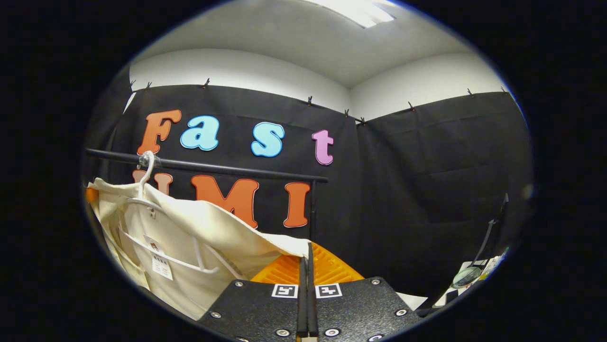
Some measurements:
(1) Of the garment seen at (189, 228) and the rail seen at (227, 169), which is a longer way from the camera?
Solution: Of the garment seen at (189, 228) and the rail seen at (227, 169), the camera is farther from the rail.
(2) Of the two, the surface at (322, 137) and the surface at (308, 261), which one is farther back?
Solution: Of the two, the surface at (322, 137) and the surface at (308, 261), the farther is the surface at (322, 137).
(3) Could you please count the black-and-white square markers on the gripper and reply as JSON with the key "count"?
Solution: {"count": 2}
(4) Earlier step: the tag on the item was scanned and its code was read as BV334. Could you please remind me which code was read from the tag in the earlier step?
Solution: BV334
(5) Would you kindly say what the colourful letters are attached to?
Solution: The black wall covering
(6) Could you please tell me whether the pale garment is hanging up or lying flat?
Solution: Hanging up
